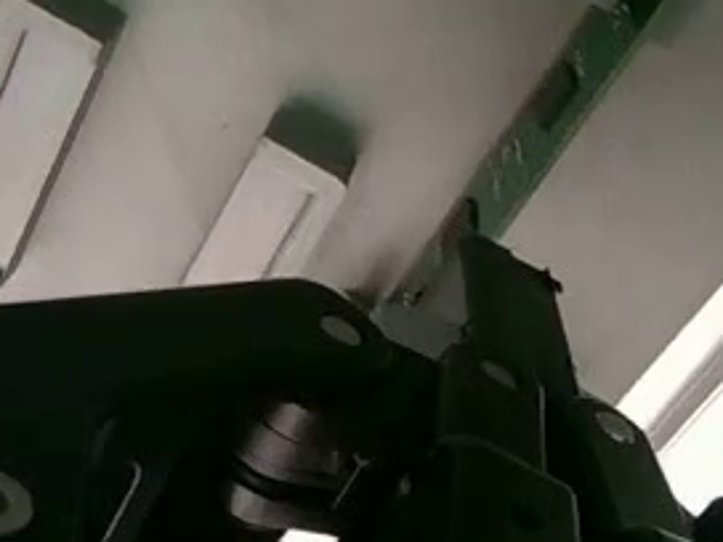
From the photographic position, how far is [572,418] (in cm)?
12.6

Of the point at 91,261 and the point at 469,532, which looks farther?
the point at 91,261

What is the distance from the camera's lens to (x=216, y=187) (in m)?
0.202

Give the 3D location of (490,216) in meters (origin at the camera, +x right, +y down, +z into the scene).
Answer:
(0.022, -0.009, 0.178)

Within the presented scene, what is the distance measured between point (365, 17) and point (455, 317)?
0.214 feet

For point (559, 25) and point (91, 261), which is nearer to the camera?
point (559, 25)

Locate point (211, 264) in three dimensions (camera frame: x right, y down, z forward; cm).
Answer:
(-2.8, -0.1, 19.9)

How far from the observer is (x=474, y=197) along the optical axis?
190 millimetres

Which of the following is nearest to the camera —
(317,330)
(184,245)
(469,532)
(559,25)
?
(469,532)

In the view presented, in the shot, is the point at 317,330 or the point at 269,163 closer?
the point at 317,330

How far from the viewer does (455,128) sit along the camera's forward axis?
193 mm

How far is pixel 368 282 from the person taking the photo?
0.686 ft

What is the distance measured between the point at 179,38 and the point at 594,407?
10.2cm

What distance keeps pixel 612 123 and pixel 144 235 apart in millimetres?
91

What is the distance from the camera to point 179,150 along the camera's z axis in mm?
200

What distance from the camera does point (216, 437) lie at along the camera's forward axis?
0.108 metres

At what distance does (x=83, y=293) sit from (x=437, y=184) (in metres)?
0.075

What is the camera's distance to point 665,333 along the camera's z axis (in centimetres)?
20.8

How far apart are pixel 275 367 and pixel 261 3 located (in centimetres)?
9.8

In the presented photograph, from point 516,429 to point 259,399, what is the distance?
28mm

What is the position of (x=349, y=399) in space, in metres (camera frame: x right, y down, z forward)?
(-0.001, 0.014, 0.115)

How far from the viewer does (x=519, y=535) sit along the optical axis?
0.296 ft

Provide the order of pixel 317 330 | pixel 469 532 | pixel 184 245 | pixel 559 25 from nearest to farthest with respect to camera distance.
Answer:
1. pixel 469 532
2. pixel 317 330
3. pixel 559 25
4. pixel 184 245
